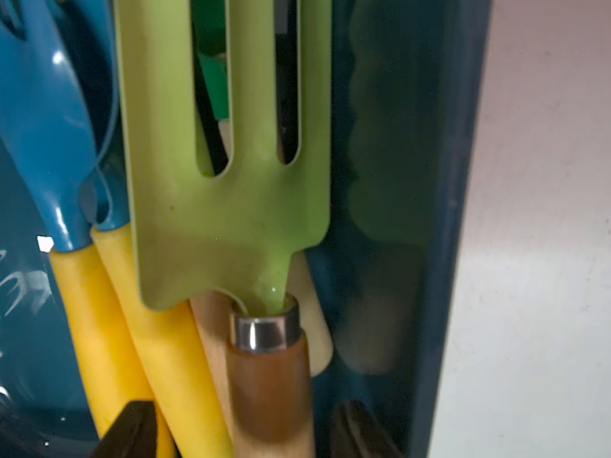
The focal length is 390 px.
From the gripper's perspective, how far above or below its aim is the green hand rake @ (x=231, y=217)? 41 millimeters up.
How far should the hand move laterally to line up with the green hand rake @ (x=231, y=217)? 6 millimeters to the left.
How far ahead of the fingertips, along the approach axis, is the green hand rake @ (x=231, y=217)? Roughly 23 millimeters.
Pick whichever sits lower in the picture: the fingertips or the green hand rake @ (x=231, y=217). The fingertips.
